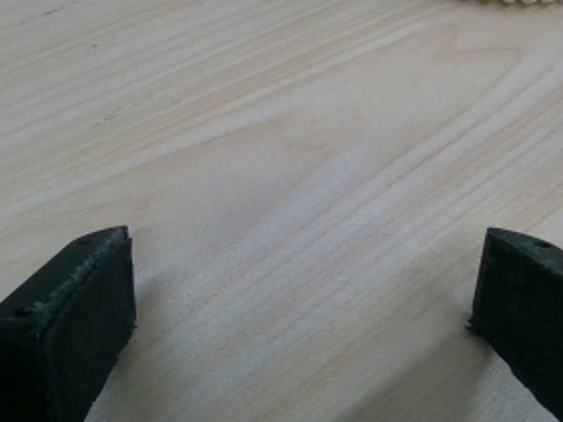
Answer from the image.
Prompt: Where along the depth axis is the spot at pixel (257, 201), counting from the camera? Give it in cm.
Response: 12.3

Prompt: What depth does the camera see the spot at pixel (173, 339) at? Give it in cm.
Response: 10.4

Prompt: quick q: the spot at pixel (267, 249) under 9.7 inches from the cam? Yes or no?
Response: yes

